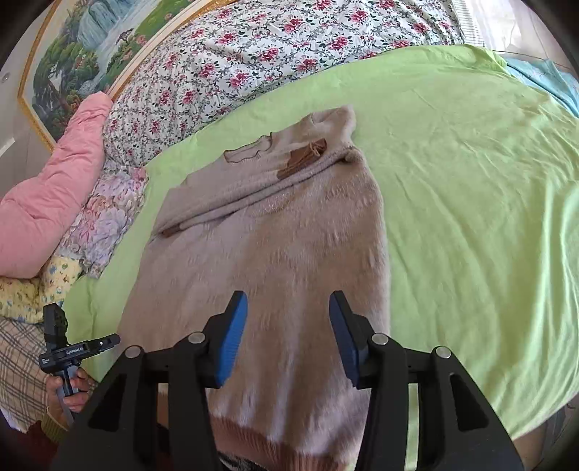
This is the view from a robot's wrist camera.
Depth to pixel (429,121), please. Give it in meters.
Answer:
The depth is 0.242 meters.
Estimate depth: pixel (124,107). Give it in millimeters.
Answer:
518 millimeters from the camera.
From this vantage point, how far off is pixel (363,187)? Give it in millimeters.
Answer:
Somewhere near 216 millimeters.
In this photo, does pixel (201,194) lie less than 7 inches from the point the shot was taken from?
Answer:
No
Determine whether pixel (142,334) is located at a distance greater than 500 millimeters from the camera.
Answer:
No
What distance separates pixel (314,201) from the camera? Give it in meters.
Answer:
It's 0.251 meters away.
